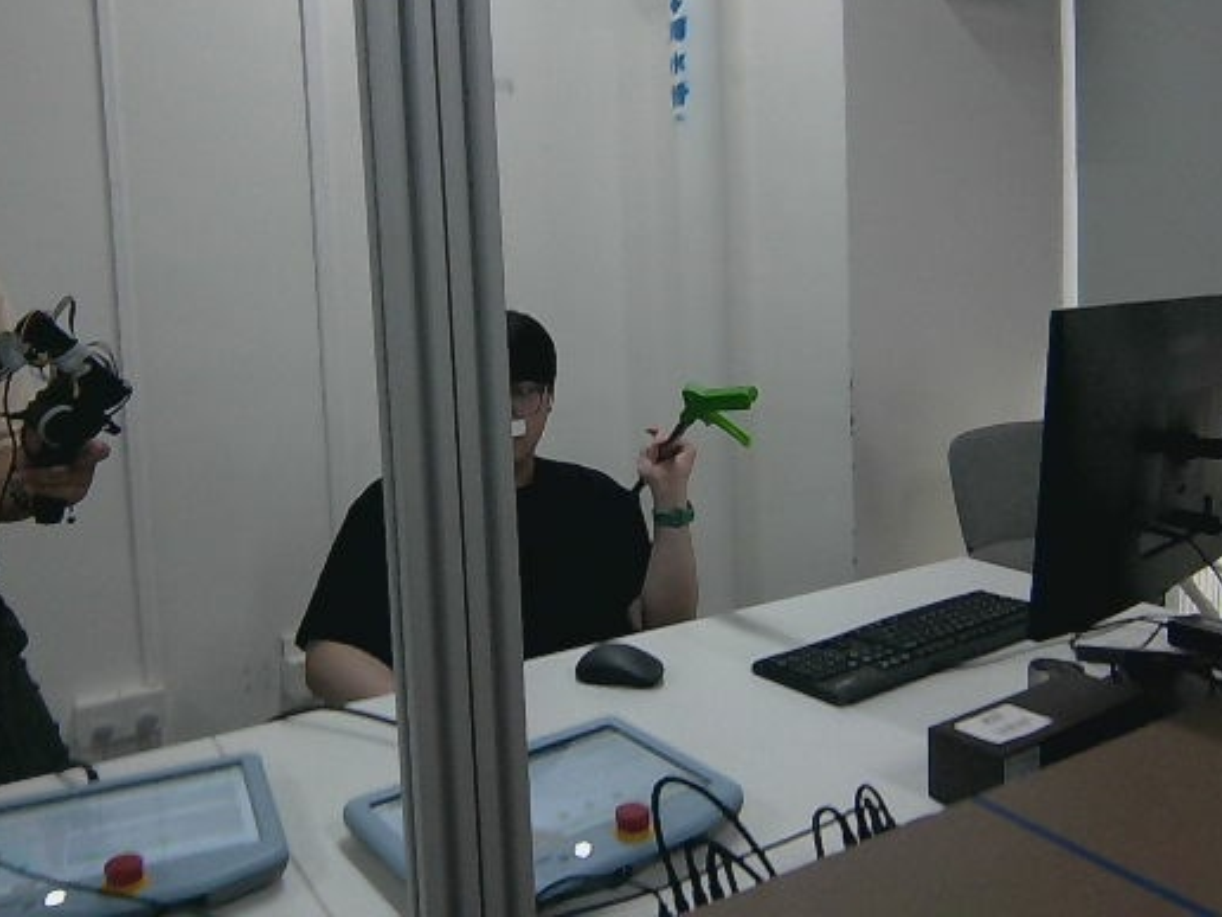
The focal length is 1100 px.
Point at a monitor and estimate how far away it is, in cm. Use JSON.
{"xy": [1154, 432], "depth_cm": 115.9}
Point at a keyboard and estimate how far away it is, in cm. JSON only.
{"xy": [908, 645], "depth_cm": 143.7}
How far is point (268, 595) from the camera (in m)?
2.421
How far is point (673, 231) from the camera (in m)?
2.810
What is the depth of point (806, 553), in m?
2.540
